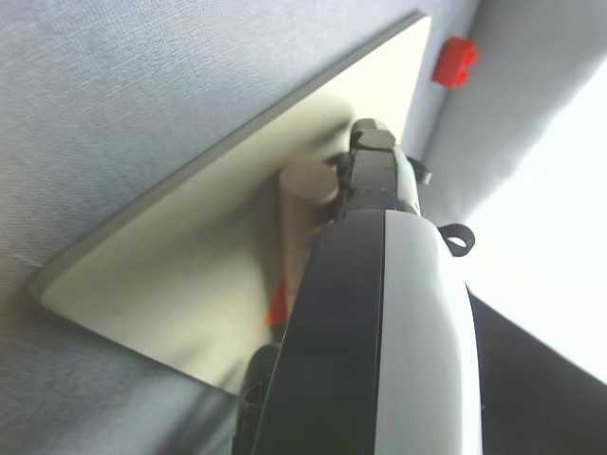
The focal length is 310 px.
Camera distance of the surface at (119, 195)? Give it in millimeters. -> Approx. 106 millimeters.
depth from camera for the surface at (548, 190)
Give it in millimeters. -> Approx. 307 millimeters.
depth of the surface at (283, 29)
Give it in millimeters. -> Approx. 118 millimeters.
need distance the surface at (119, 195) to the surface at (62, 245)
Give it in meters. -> Approx. 0.02 meters.
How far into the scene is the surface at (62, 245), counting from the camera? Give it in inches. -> Approx. 4 inches.
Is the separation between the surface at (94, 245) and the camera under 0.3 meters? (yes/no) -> Yes.
